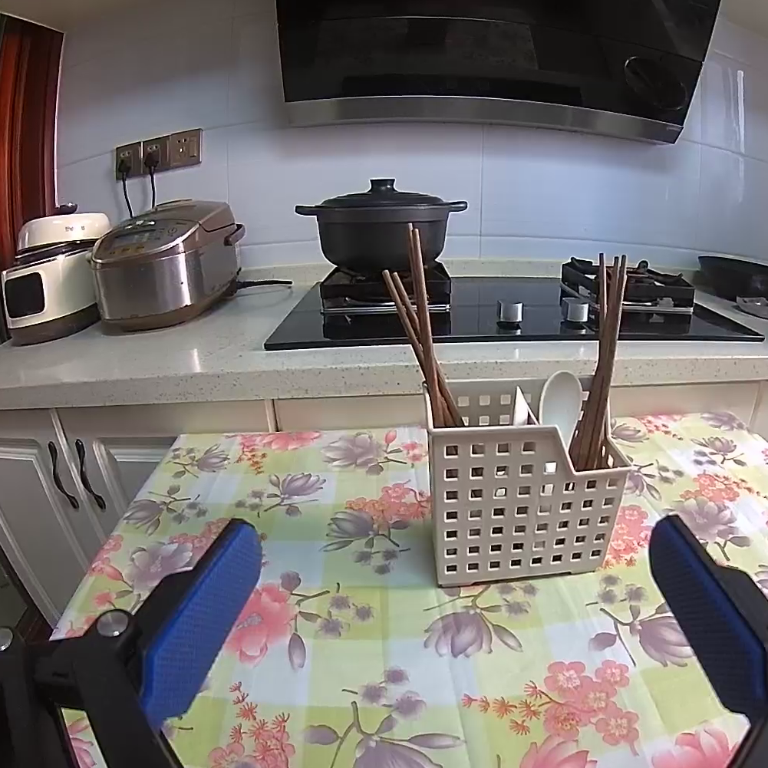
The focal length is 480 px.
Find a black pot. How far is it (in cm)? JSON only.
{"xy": [365, 237], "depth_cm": 71.2}
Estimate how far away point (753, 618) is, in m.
0.069
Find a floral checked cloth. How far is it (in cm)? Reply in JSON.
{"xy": [535, 732], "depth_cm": 23.7}
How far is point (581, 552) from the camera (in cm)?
35.7
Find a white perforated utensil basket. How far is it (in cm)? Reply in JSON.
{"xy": [515, 510], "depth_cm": 32.9}
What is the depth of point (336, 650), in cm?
29.6
